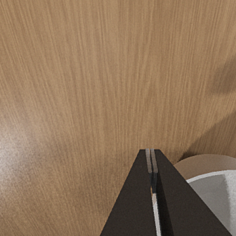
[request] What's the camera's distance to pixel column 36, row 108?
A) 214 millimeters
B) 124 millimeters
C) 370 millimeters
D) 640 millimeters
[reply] B
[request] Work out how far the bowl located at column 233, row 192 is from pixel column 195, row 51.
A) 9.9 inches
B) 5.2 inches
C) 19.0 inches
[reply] B
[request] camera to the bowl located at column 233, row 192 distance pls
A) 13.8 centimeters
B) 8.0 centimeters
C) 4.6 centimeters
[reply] A
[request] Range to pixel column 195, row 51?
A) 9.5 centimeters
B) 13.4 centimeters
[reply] A
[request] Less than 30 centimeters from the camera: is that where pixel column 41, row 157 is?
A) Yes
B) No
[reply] A
